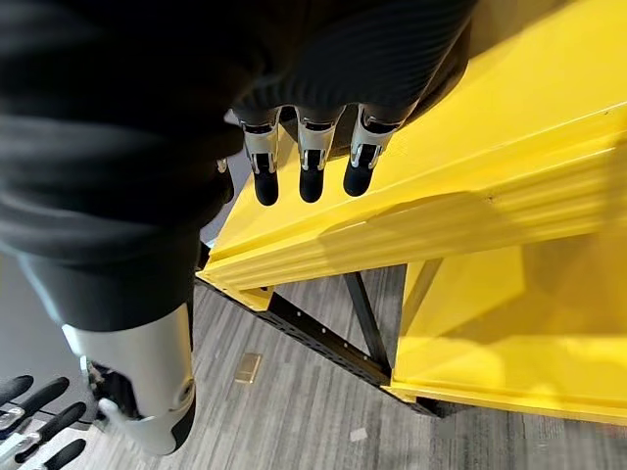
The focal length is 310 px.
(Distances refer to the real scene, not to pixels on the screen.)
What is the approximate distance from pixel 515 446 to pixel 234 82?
714mm

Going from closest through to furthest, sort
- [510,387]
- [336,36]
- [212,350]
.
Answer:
1. [336,36]
2. [510,387]
3. [212,350]

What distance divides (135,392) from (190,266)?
36mm

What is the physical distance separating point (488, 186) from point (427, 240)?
0.161 ft

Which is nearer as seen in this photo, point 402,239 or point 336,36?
point 336,36

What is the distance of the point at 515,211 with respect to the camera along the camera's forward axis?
152 mm

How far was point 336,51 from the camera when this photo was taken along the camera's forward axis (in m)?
0.069

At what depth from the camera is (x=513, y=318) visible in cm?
45.5

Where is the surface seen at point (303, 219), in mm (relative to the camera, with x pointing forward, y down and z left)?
(241, -24, -3)

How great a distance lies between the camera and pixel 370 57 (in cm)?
7.1

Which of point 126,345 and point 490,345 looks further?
point 490,345

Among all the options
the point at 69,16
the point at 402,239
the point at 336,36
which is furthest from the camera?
the point at 402,239

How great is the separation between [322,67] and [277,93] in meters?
0.014

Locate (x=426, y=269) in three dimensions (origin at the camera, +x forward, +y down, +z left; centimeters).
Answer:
(59.8, 3.7, -24.7)

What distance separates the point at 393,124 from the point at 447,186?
0.202 ft

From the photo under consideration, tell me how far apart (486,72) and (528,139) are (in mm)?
74

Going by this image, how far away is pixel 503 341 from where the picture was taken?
0.449m

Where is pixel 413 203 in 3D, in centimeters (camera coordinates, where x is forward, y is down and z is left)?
(17.1, -2.7, -6.4)

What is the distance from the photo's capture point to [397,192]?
184mm

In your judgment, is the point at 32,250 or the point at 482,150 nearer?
the point at 32,250

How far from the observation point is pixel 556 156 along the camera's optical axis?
0.131 meters

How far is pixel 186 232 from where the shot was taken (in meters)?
0.063

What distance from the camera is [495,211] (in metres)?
0.155
